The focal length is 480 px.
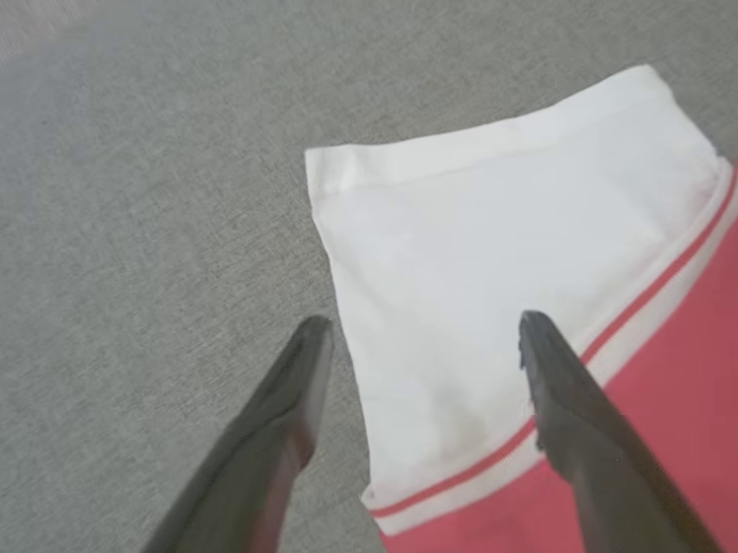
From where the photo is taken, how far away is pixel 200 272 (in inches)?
7.23

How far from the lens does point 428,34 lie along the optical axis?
0.658 feet

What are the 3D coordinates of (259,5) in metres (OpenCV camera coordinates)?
(-0.048, -0.120, 0.219)

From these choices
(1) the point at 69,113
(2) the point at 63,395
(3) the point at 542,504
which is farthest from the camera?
(1) the point at 69,113

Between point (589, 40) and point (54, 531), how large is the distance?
27.0cm

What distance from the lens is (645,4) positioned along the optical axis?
0.19 metres

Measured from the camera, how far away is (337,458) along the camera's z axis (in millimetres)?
163

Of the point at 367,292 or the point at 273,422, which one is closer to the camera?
the point at 273,422

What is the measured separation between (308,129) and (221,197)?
0.04 m

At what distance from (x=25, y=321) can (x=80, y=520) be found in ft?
0.25

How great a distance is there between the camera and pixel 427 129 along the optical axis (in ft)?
0.62

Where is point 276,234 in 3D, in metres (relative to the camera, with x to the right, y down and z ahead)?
(-0.034, -0.016, 0.184)

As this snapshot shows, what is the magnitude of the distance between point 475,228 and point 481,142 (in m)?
0.04

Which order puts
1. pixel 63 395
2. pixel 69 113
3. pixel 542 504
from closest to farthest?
1. pixel 542 504
2. pixel 63 395
3. pixel 69 113

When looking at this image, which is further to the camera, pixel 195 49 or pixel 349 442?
pixel 195 49

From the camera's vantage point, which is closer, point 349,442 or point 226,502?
point 226,502

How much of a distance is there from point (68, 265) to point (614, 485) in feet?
0.65

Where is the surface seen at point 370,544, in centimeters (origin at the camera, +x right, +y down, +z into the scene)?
(0.0, 8.8, 15.6)

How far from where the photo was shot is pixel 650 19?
190 millimetres

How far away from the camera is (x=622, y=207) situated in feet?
0.55

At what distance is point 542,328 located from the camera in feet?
0.30

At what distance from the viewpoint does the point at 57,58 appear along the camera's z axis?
22.8cm
